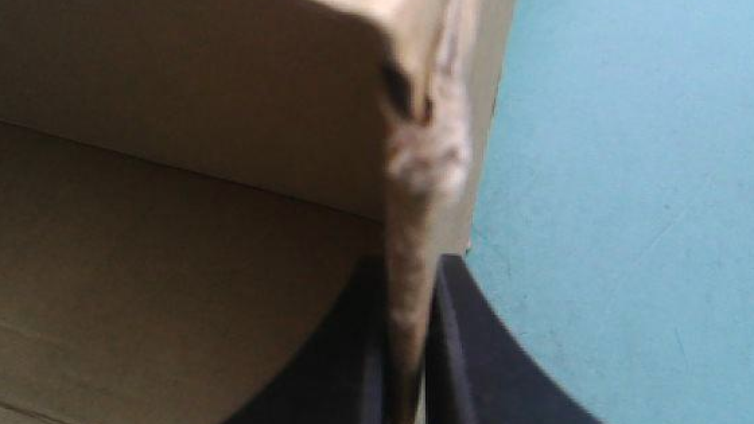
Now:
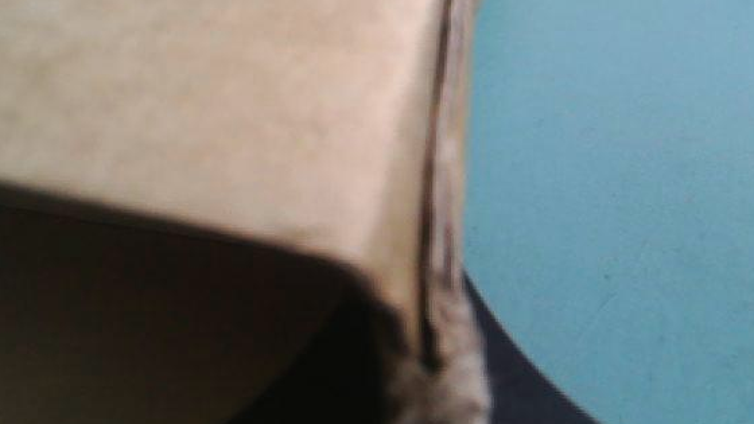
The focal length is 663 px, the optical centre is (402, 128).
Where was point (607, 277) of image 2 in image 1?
[667, 207]
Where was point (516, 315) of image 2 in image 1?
[576, 237]
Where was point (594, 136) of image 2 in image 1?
[658, 77]
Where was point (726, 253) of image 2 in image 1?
out of view
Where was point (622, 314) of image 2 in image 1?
[681, 240]
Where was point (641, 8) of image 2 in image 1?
out of view
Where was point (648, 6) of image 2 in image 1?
out of view
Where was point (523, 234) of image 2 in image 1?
[584, 166]
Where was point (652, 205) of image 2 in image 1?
[714, 142]
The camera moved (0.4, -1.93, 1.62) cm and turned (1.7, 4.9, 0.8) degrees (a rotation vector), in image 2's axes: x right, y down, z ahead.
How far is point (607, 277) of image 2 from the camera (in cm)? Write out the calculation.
In image 1: (667, 207)
Lens distortion: small
Without the rotation = (667, 207) rotated by (-1.7, -4.9, -0.8) degrees = (605, 221)
Shift in y = 221 - 277 = -56 px
Pixels from centre = 221 - 128 = 93 px
Depth = (focal length * move down - pixels from centre * move ahead) / shift = (663 * (-1.93) - 93 * 1.62) / (-56) = (-1279.59 - 150.66) / (-56) = -1430.25 / (-56) = 25.5 cm
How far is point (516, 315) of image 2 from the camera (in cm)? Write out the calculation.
In image 1: (576, 237)
Lens distortion: small
Without the rotation = (576, 237) rotated by (-1.7, -4.9, -0.8) degrees = (519, 253)
Shift in y = 253 - 315 = -62 px
Pixels from centre = 253 - 128 = 125 px
Depth = (focal length * move down - pixels from centre * move ahead) / shift = (663 * (-1.93) - 125 * 1.62) / (-62) = (-1279.59 - 202.5) / (-62) = -1482.09 / (-62) = 23.9 cm
